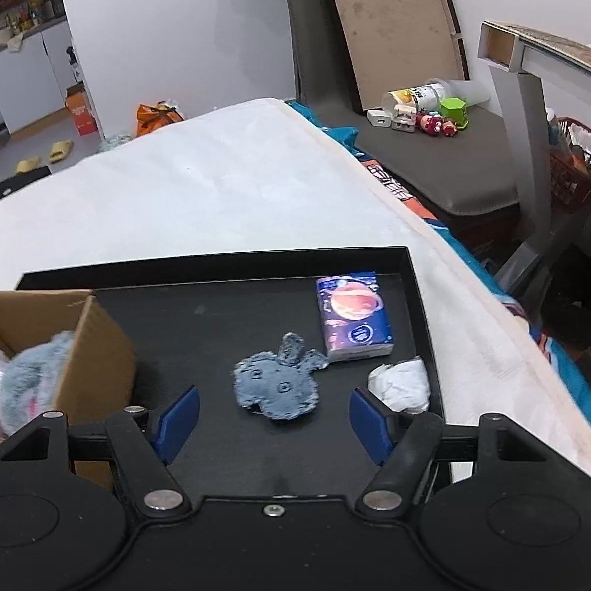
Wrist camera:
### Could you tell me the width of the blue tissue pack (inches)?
Something like 2.0 inches.

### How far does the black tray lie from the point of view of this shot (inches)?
12.7 inches, roughly.

